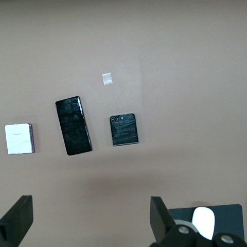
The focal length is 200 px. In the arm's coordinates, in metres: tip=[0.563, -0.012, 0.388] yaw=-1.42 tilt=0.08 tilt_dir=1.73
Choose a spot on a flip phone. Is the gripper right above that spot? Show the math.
Flip phone: pixel (123, 129)
Where the gripper would land: (113, 135)
Gap right in the image ~ 0.031 m
Gap up in the image ~ 0.016 m
Image right, in the arm's axes = (cos(yaw), sin(yaw)) = (cos(-1.42), sin(-1.42)) = (0.150, -0.989)
Image up, in the arm's axes = (-sin(yaw), cos(yaw)) = (0.989, 0.150)
Move = gap right * image right + gap up * image up = 0.031 * (0.150, -0.989) + 0.016 * (0.989, 0.150) = (0.020, -0.028) m
New position = tip + move = (0.563, -0.012) + (0.020, -0.028) = (0.583, -0.040) m
Distance to move = sqrt(0.020**2 + (-0.028)**2) = 0.034 m
Lined up (within 0.02 m)? 0.034 >= 0.02, so no
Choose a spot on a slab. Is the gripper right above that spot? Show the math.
Slab: pixel (72, 125)
Where the gripper would land: (113, 135)
Gap right in the image ~ -0.111 m
Gap up in the image ~ 0.029 m
Image right, in the arm's axes = (cos(yaw), sin(yaw)) = (cos(-1.42), sin(-1.42)) = (0.150, -0.989)
Image up, in the arm's axes = (-sin(yaw), cos(yaw)) = (0.989, 0.150)
Move = gap right * image right + gap up * image up = -0.111 * (0.150, -0.989) + 0.029 * (0.989, 0.150) = (0.012, 0.114) m
New position = tip + move = (0.563, -0.012) + (0.012, 0.114) = (0.575, 0.102) m
Distance to move = sqrt(0.012**2 + 0.114**2) = 0.115 m
Lined up (within 0.02 m)? 0.115 >= 0.02, so no
